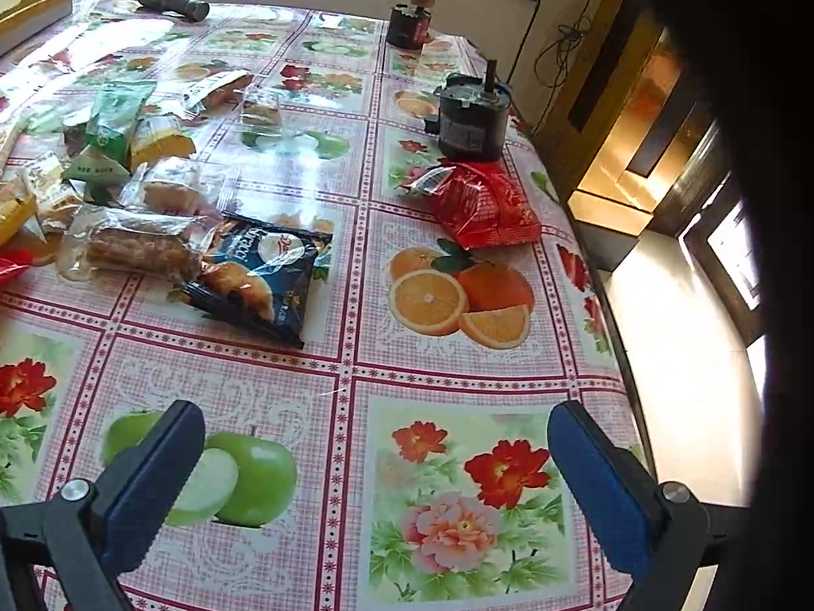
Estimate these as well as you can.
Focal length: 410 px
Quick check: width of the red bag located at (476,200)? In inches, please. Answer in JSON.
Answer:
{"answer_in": 2.9}
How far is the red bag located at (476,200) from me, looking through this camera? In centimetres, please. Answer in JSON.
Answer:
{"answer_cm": 23.9}
